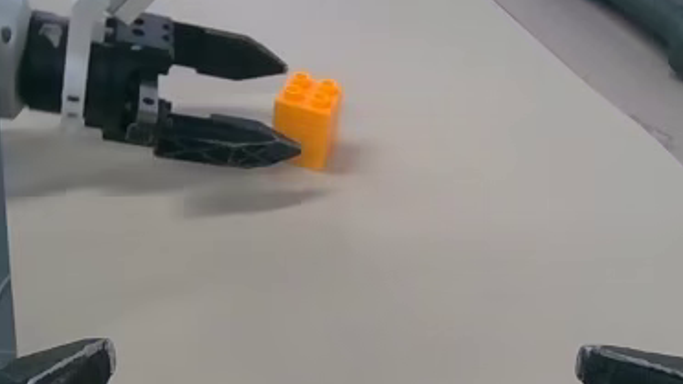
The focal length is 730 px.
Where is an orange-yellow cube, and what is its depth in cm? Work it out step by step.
Pixel: (307, 105)
Opposite edges: (298, 164), (311, 77)
Size in pixels = √((311 - 298)² + (164 - 77)²) = 88 px
Physical size ≈ 4.7 cm
Distance = focal length × physical size / size in pixels = 730 × 4.7 / 88 = 39.0 cm
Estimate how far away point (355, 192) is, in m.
0.39
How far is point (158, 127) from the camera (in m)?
0.35
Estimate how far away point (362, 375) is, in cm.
30.1
